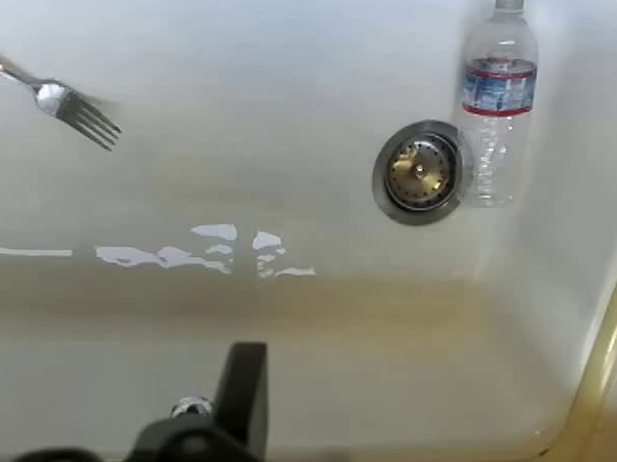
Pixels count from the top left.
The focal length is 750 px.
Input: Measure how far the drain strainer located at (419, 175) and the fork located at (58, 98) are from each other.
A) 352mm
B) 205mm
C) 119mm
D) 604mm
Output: A
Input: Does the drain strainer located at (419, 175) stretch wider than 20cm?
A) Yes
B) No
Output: B
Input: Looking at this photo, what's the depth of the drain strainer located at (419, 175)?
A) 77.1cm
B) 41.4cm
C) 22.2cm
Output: A
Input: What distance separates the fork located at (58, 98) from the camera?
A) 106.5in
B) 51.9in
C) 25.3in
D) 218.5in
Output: C
